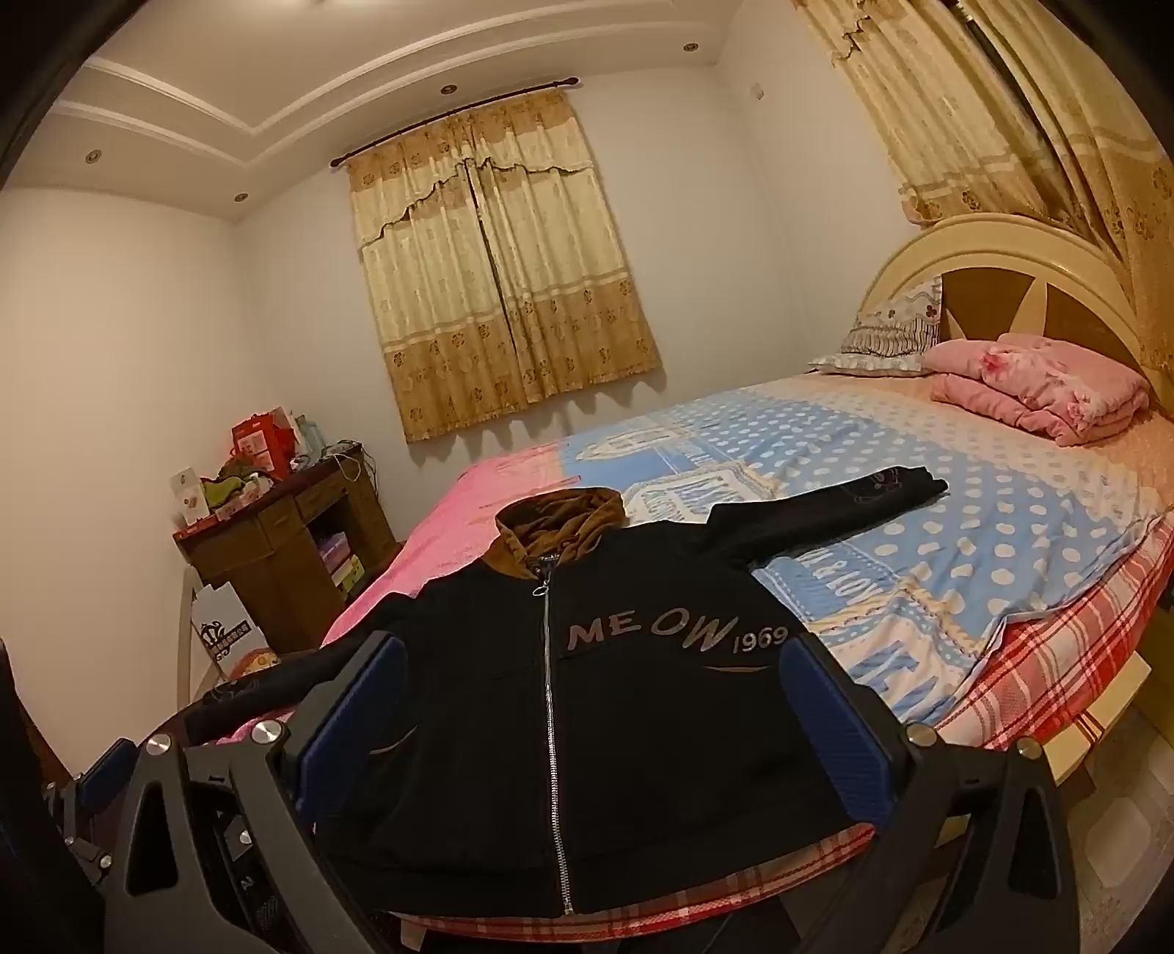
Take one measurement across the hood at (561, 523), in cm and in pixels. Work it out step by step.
Real span: about 24.7 cm
Edge pixels: (483, 559), (620, 497)
Span in pixels = sqrt((620 - 483)^2 + (559 - 497)^2) = 150 px
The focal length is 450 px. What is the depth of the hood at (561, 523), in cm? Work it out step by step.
Distance from the camera = focal length * real span / span in pixels = 450 * 24.7 / 150 = 74.1 cm
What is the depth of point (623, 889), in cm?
19.8
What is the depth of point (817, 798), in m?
0.221
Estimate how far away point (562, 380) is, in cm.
232.2
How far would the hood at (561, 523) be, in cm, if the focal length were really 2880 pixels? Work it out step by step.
Distance from the camera = focal length * real span / span in pixels = 2880 * 24.7 / 150 = 474.2 cm
